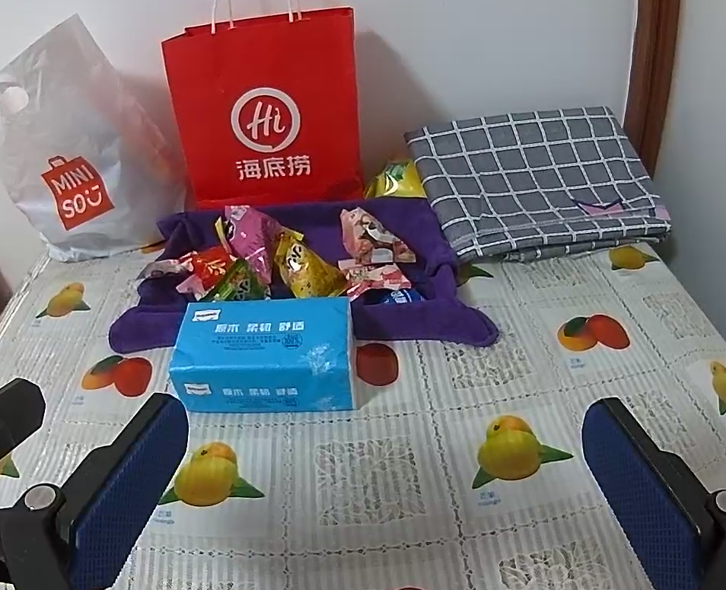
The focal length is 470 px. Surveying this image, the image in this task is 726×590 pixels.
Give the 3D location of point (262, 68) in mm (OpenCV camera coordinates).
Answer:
(-116, -253, 478)

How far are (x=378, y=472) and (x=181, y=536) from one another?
0.16 meters

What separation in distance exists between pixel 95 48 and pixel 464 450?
589mm

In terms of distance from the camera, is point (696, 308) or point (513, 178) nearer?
point (696, 308)

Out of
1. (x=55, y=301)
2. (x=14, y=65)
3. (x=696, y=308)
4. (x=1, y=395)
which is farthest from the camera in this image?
(x=55, y=301)

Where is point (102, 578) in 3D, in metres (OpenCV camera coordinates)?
(-0.049, 0.054, 0.066)

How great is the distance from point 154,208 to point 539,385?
1.657 ft

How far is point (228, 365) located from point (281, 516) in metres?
0.12

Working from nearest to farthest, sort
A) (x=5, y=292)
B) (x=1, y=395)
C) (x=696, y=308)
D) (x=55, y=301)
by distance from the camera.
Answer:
(x=1, y=395), (x=696, y=308), (x=55, y=301), (x=5, y=292)

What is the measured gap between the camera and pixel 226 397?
1.238 ft

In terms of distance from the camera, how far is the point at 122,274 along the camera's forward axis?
552 millimetres

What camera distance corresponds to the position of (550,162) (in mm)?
602

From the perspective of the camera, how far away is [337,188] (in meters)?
0.59

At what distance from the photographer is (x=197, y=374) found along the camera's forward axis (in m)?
0.36

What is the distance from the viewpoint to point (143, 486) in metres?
0.09

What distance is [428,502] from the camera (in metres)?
0.32

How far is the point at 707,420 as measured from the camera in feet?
1.08

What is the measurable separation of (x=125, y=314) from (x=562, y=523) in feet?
1.45

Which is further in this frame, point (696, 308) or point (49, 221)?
point (49, 221)

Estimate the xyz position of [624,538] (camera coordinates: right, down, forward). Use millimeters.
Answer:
(188, 183, 271)

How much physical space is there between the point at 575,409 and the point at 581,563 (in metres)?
0.14

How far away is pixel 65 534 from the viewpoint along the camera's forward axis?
62mm

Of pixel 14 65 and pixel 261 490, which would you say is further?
pixel 14 65
